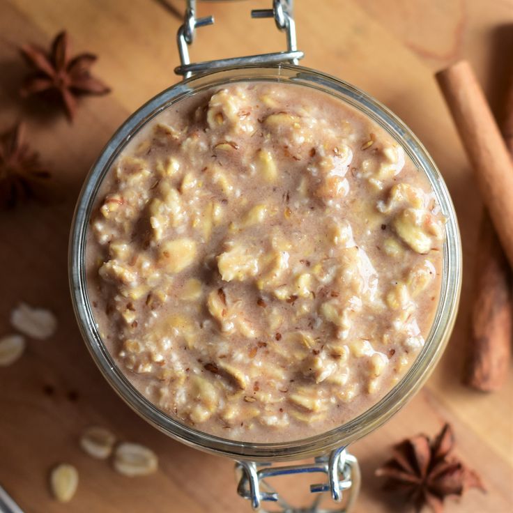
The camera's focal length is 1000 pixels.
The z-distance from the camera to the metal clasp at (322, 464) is 23.9 centimetres.
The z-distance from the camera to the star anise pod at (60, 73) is 26.4 centimetres.
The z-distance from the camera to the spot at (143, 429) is 27.0 centimetres.
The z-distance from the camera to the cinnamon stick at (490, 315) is 26.5 centimetres.
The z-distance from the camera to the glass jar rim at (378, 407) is 23.1 centimetres.
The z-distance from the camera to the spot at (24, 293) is 27.3 centimetres.
